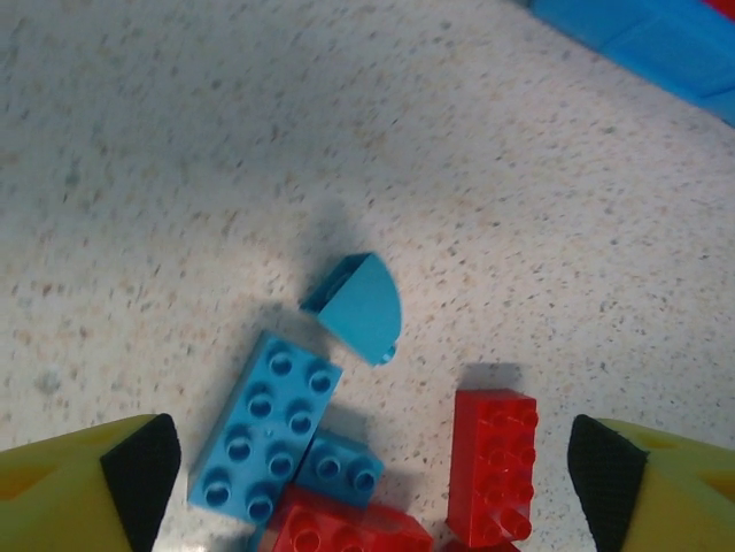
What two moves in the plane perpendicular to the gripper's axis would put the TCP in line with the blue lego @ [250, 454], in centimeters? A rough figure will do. 4 centimeters to the left / 5 centimeters down
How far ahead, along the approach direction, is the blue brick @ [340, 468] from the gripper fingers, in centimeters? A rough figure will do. 5 centimeters
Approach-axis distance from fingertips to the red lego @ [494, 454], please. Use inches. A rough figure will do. 3 inches
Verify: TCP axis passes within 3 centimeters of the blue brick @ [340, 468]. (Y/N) N
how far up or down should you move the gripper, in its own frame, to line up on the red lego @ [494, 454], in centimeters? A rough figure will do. 8 centimeters down
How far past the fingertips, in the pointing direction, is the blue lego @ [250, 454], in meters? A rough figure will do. 0.04 meters
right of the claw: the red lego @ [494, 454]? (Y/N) Y
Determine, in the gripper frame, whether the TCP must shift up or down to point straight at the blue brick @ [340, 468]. down
